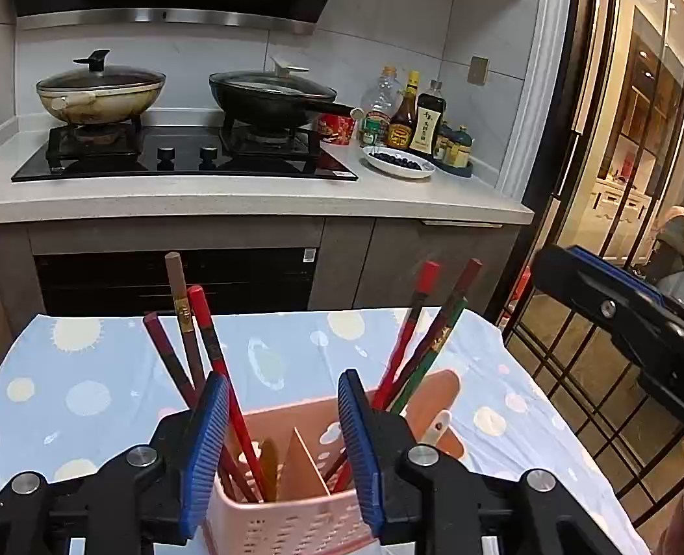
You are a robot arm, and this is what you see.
In this photo, of the surface at (286, 482) and the surface at (250, 406), the one closer to the camera is the surface at (286, 482).
The distance from the surface at (234, 211) to the surface at (603, 424) is 1.105 m.
Of the surface at (476, 221) and the surface at (234, 211), the shallower in depth is the surface at (234, 211).
As the crow flies, the surface at (250, 406) to the surface at (343, 199) is 0.514 m.
The surface at (286, 482) lies at a distance from the surface at (476, 221) of about 0.872 m.
From where the picture was taken, the surface at (603, 424) is about 0.899 m away.
